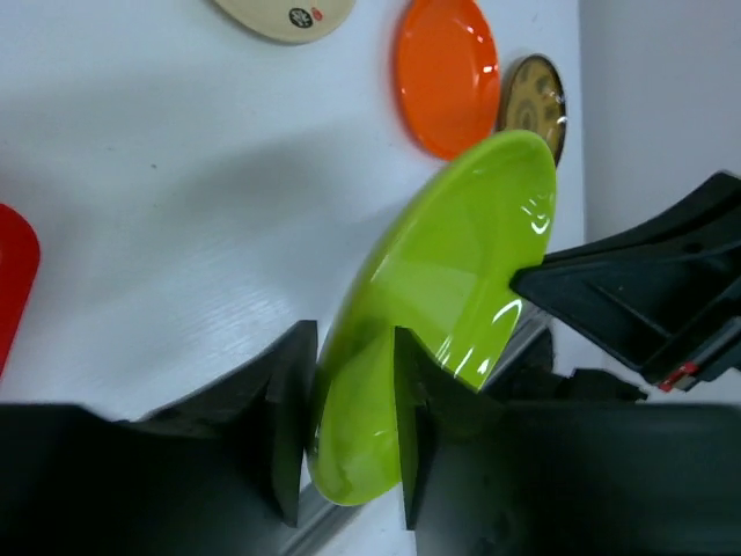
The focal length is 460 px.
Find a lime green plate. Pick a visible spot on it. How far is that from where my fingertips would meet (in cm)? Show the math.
Where the fingertips would meet: pixel (352, 333), depth ≈ 14.9 cm
Lime green plate: pixel (433, 278), depth ≈ 18.5 cm
Ahead = object depth − fingertip depth = 18.5 − 14.9 = 3.6 cm
Right of the fingertips ≈ 3.2 cm
Down from the fingertips ≈ -1.8 cm
Straight-line distance = √(ahead² + right² + down²) = √(3.6² + 3.2² + (-1.8)²) = 5.1 cm
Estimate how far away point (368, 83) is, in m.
0.368
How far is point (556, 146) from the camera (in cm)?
58.9
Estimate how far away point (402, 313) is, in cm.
16.5
